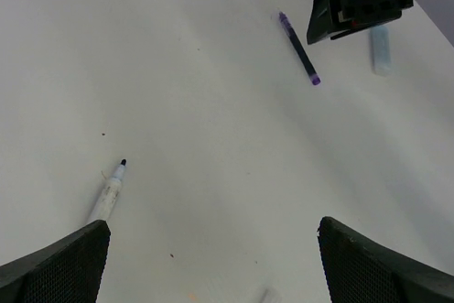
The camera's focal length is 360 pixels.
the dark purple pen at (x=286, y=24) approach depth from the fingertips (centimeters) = 38.3
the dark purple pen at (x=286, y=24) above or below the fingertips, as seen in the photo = above
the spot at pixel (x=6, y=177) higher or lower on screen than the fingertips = higher
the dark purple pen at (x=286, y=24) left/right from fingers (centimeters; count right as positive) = 9.7
